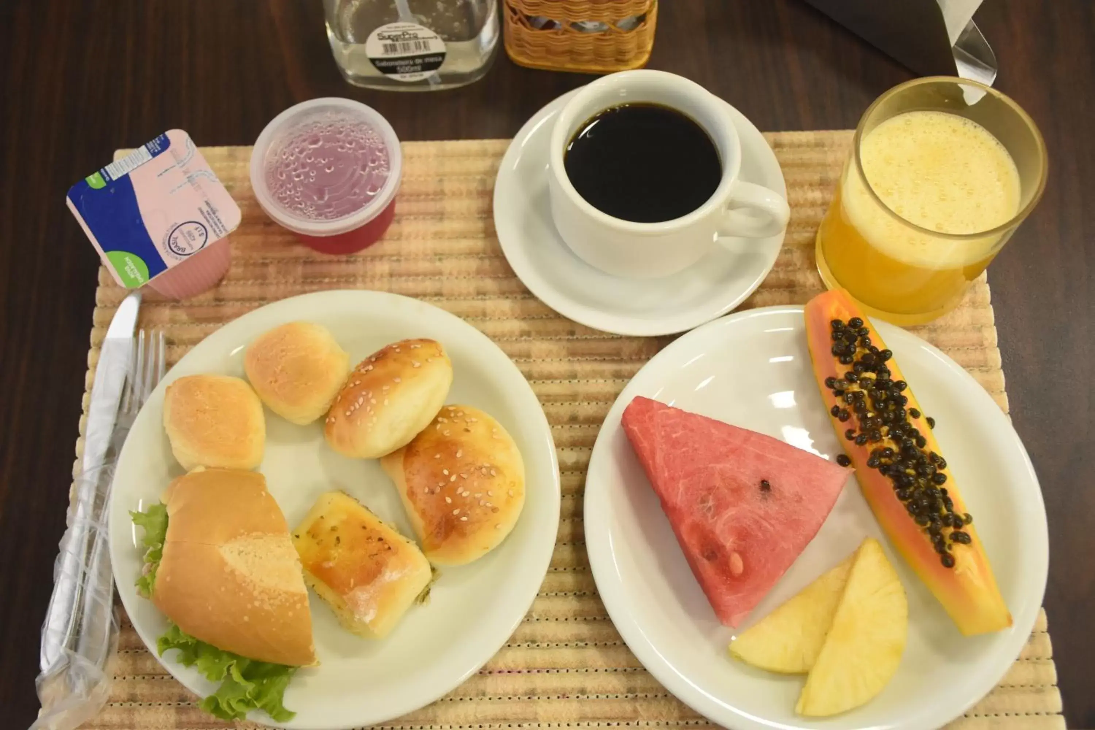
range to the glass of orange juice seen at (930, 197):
570 mm
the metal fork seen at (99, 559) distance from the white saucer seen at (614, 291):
281 mm
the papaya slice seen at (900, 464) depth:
556 mm
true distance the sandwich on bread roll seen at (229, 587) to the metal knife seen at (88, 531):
95 mm
